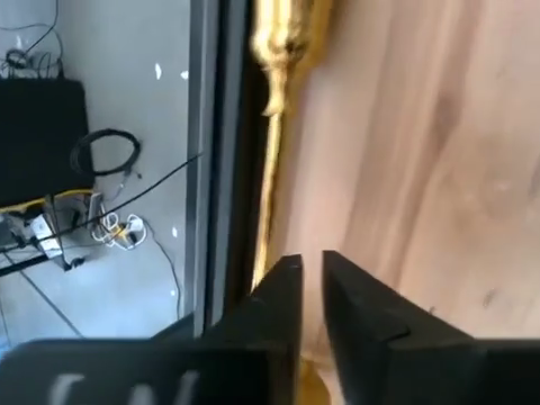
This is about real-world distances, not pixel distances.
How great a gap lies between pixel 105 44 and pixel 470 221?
2003 millimetres

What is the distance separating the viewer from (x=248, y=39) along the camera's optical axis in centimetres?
12.6

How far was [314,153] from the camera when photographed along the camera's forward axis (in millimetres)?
138

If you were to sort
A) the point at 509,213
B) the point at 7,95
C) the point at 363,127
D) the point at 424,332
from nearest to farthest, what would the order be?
1. the point at 424,332
2. the point at 509,213
3. the point at 363,127
4. the point at 7,95

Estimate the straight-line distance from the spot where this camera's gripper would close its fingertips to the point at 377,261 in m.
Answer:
0.035

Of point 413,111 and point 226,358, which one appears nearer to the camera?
point 226,358

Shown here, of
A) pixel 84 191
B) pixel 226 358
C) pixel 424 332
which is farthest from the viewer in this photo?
pixel 84 191

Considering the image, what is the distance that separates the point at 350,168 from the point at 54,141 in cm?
216.9

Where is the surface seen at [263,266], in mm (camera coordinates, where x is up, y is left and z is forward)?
(-29, 3, 164)

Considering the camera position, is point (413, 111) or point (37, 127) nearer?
point (413, 111)

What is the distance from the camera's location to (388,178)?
0.400ft

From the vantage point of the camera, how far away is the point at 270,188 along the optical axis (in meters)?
0.147

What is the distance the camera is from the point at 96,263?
2467 mm

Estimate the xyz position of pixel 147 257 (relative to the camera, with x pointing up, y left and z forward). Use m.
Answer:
(-0.298, 0.664, 2.001)

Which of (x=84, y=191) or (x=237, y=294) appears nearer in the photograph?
(x=237, y=294)

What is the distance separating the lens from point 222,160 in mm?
145

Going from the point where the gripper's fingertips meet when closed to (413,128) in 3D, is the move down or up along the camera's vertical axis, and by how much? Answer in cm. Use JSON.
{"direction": "up", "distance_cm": 4.3}

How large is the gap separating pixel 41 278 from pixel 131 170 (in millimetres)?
1999

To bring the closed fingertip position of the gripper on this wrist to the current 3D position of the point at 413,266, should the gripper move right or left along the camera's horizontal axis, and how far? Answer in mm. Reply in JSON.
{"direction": "right", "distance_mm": 36}

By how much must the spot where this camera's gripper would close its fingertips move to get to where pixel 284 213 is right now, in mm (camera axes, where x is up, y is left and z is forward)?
(16, 7, 46)

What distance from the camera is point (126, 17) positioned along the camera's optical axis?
1.605 m

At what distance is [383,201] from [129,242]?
214.2 centimetres

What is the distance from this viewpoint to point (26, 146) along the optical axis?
1.843 metres

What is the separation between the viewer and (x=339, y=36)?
0.398 feet

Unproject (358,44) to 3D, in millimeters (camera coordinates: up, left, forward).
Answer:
(51, -29, 118)

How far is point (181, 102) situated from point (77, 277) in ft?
6.217

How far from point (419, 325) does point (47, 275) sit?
3605 millimetres
